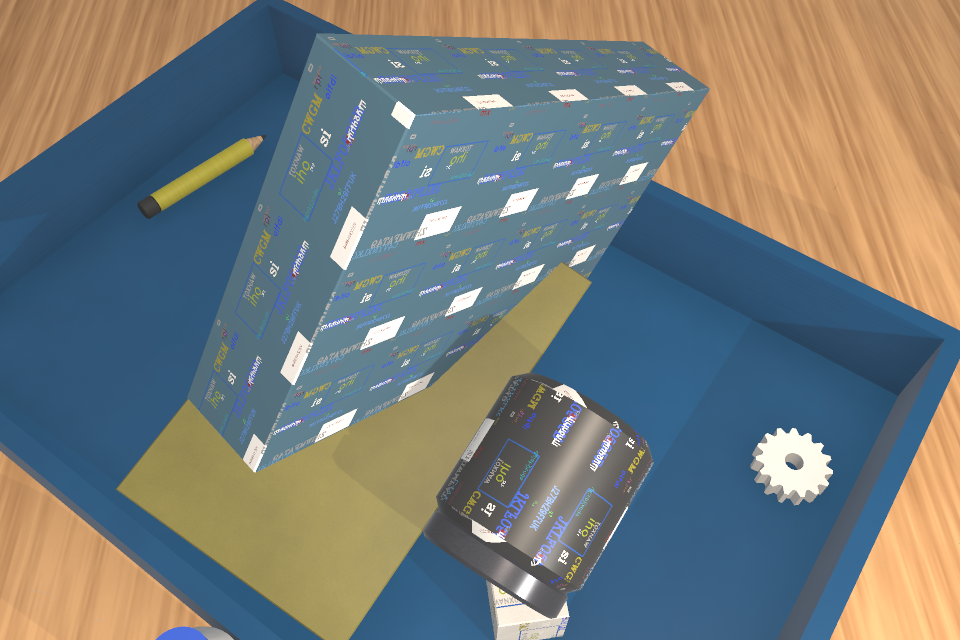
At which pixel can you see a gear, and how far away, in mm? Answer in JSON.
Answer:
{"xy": [786, 477], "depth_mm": 552}

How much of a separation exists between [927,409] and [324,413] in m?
0.355

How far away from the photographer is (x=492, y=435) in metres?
0.437

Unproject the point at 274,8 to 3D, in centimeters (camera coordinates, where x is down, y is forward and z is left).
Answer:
(-26.1, 72.5, 17.2)

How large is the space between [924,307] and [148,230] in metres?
0.597

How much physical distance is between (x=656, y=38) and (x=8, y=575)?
2.262 feet

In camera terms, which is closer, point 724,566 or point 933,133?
point 724,566

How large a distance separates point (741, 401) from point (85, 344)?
0.465m

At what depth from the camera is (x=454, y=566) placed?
1.740 feet

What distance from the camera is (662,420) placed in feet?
1.932

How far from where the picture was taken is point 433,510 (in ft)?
1.577

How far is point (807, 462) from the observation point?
0.558 metres

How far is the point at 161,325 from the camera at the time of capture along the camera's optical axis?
62.9cm

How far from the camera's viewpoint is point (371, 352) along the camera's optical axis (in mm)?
401

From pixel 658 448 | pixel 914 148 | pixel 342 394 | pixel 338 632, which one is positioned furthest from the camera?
pixel 914 148

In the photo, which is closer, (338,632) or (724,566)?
(338,632)

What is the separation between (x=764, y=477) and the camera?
55.6cm

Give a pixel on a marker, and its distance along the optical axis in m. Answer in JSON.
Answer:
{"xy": [198, 176], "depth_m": 0.695}

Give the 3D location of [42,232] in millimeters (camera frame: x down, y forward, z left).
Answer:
(-65, 647, 327)
